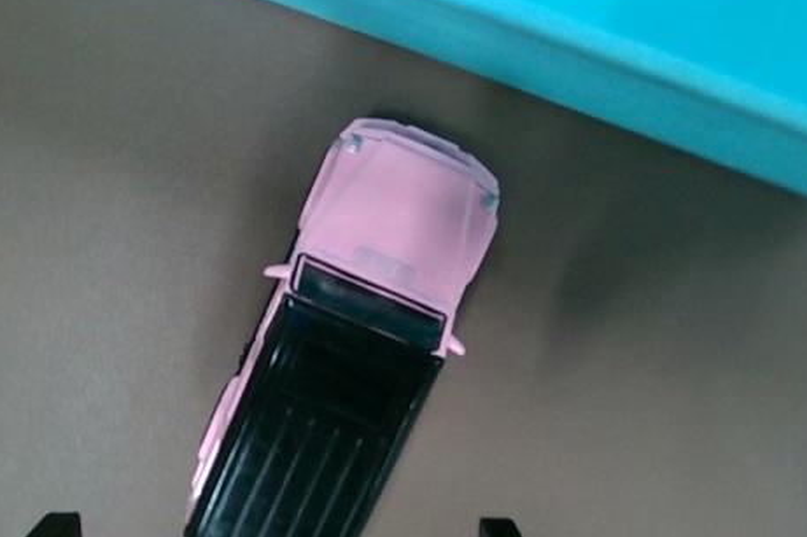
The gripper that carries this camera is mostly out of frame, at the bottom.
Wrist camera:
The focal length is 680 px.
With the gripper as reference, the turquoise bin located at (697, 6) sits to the right.
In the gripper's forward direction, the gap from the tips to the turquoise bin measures 1.4 inches.
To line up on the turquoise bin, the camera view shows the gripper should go up.
